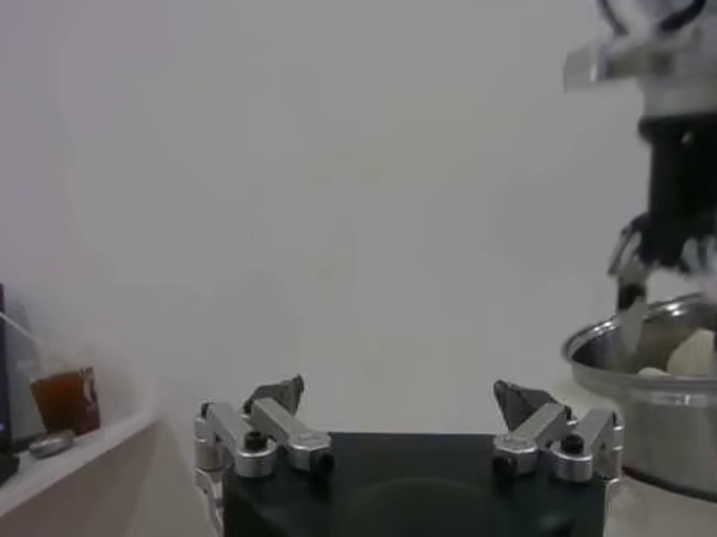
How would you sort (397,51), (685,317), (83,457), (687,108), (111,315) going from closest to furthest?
(687,108) < (685,317) < (83,457) < (397,51) < (111,315)

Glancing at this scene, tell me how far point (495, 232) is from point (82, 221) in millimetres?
631

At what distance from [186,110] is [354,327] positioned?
41.4 cm

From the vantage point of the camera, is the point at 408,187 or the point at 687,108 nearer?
the point at 687,108

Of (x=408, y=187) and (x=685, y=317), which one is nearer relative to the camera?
(x=685, y=317)

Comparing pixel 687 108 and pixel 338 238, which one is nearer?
pixel 687 108

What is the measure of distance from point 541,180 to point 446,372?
311 millimetres

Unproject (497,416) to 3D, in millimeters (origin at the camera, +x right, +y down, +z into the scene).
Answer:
(206, 220, 702)

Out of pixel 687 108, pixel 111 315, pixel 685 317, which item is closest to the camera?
pixel 687 108

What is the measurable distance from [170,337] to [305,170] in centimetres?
33.2

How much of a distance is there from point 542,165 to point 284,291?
419 millimetres

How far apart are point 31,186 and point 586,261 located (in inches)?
33.50

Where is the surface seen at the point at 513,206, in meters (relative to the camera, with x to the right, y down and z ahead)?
(0.223, -0.089, 0.681)

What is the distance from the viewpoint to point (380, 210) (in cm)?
70.7

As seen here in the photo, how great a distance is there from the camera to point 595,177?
0.662 metres

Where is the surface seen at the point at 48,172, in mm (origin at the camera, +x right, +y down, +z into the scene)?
(-481, -149, 767)

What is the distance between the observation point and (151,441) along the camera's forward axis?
30.02 inches

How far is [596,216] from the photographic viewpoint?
0.664 m

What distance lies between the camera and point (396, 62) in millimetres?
693

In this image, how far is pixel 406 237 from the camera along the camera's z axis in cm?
70.4

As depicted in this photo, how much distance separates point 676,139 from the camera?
30.1 centimetres

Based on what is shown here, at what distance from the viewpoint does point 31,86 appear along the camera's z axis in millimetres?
766

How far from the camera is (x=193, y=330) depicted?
74.9cm
